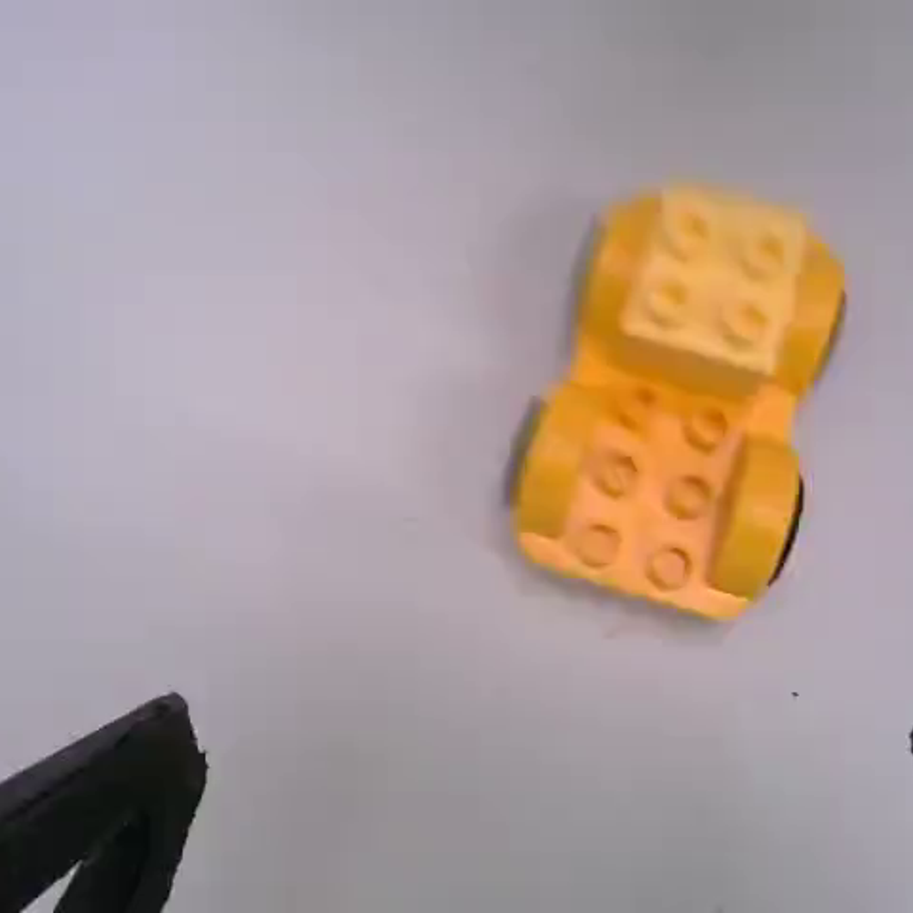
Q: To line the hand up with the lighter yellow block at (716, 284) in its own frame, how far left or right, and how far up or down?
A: right: 32 mm; up: 39 mm
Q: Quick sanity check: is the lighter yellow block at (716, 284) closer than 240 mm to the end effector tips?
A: yep
